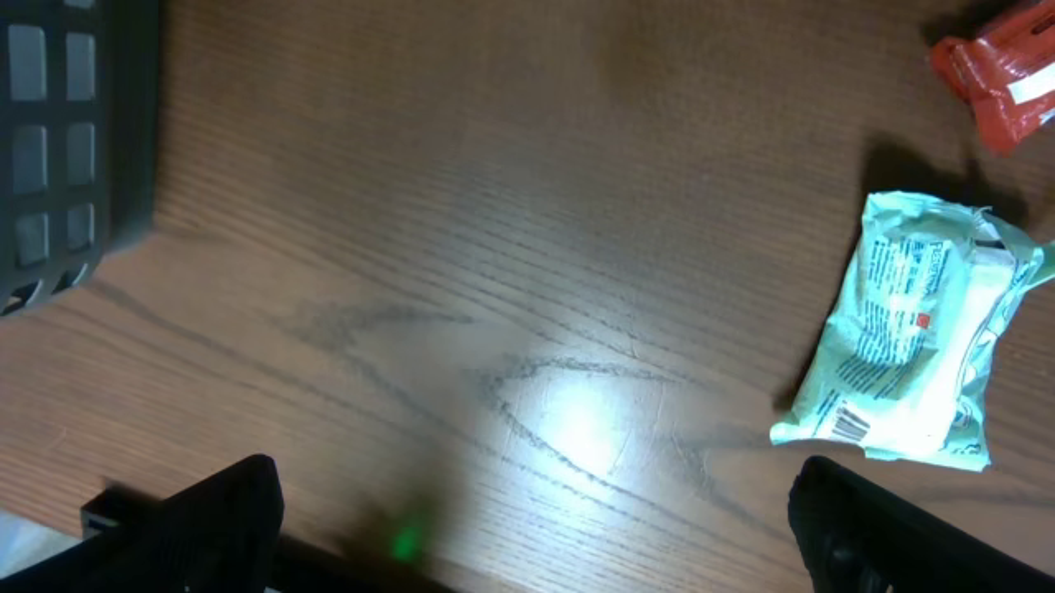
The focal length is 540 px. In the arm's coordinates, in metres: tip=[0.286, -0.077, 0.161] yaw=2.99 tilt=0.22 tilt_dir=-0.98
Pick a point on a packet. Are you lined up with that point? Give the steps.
Packet: pixel (947, 266)
Spot straight below the gripper: (584, 264)
Error right in the image ≈ 0.134 m
Error up in the image ≈ 0.017 m
Image right, in the arm's axes = (cos(yaw), sin(yaw)) = (cos(2.99), sin(2.99)) = (-0.989, 0.151)
Image up, in the arm's axes = (-sin(yaw), cos(yaw)) = (-0.151, -0.989)
Move = error right * image right + error up * image up = 0.134 * (-0.989, 0.151) + 0.017 * (-0.151, -0.989) = (-0.135, 0.003) m
Target = tip + move = (0.286, -0.077) + (-0.135, 0.003) = (0.151, -0.074) m
Distance to move = sqrt((-0.135)^2 + 0.003^2) = 0.135 m
Lined up (within 0.02 m)? 0.135 >= 0.02, so no
